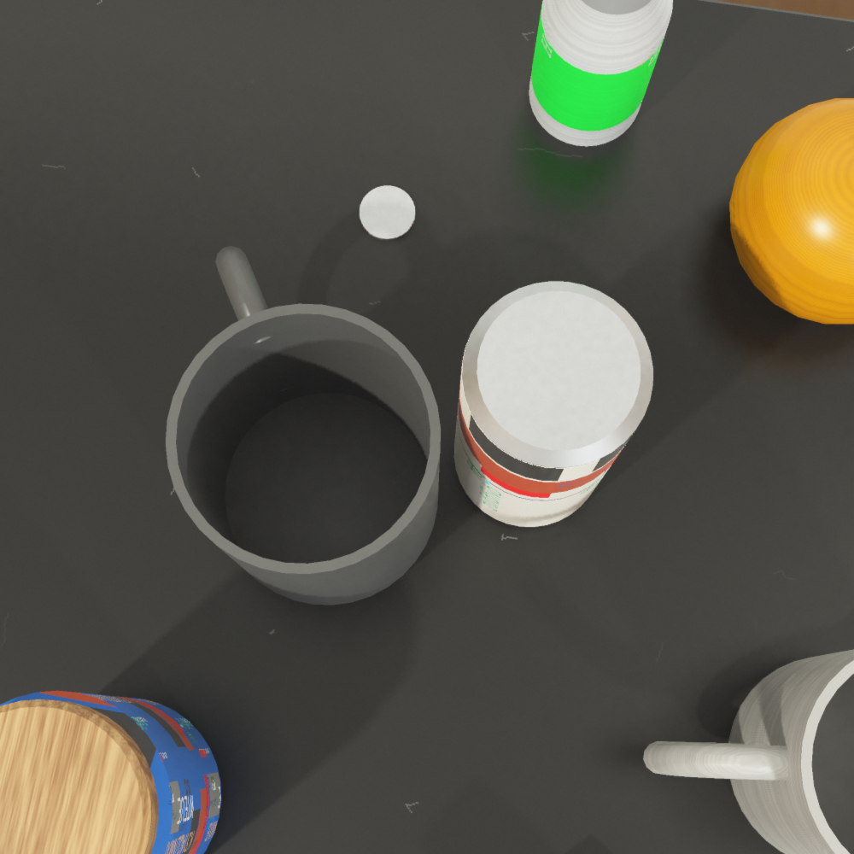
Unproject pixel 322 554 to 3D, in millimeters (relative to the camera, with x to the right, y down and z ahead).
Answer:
(-37, 45, 537)

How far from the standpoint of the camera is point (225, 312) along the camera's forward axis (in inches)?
21.99

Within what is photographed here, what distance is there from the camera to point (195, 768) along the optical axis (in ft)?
1.551

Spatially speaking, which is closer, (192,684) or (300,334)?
(300,334)

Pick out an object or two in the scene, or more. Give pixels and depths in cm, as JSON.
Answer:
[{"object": "coin", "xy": [387, 213], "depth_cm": 56.4}]

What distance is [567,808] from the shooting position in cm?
52.4

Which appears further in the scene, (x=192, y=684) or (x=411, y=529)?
(x=192, y=684)

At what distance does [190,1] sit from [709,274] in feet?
0.733

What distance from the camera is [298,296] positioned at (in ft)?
1.836

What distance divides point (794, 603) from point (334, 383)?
18.0cm

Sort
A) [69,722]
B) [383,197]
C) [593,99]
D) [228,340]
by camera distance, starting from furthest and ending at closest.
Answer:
1. [383,197]
2. [593,99]
3. [228,340]
4. [69,722]

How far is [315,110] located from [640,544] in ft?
0.665

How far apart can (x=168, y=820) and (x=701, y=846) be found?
0.650ft

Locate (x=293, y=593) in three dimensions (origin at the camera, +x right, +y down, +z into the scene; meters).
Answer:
(-0.044, 0.056, 0.505)

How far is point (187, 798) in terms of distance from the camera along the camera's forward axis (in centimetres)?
44.7

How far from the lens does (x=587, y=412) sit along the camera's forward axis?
0.414m

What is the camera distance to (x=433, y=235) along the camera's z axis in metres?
0.564

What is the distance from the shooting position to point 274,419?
0.546m
